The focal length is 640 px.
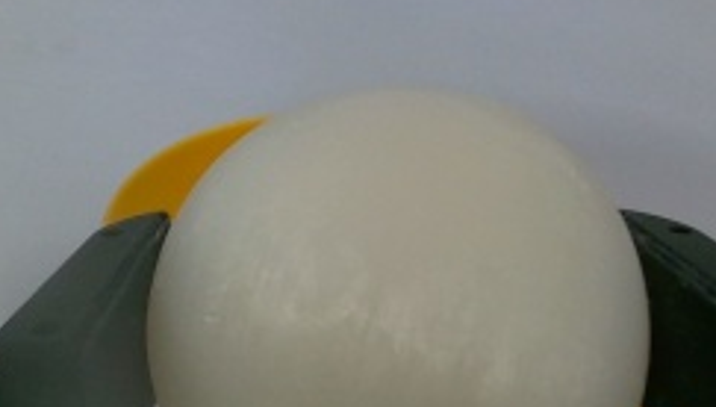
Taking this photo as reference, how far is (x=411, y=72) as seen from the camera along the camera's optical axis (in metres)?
0.212

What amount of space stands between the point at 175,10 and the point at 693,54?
177mm

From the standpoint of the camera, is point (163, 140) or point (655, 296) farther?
point (163, 140)

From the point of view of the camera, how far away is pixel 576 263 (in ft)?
0.258

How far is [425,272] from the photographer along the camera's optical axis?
7.3cm

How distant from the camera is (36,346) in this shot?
0.063 m

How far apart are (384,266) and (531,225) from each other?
1.9 cm

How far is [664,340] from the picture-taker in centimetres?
8.5

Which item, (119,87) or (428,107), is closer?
(428,107)

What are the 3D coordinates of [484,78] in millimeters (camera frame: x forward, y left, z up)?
(208, -40, 40)

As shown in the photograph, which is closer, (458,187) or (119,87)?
(458,187)

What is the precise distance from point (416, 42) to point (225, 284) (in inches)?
6.27

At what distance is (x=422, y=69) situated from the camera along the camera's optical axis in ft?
0.695

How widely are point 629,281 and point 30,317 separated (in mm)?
73

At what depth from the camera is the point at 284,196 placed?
7.8cm

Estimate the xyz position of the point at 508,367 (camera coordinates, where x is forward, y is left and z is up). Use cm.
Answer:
(7.1, -1.7, -1.8)

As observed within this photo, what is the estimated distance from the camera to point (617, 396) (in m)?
0.077

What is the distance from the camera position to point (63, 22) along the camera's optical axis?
24.1 cm

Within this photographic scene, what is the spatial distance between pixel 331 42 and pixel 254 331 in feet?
0.540

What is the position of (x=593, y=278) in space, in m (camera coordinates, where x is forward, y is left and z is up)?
(0.079, -0.029, -0.009)

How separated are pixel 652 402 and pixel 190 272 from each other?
0.210 feet
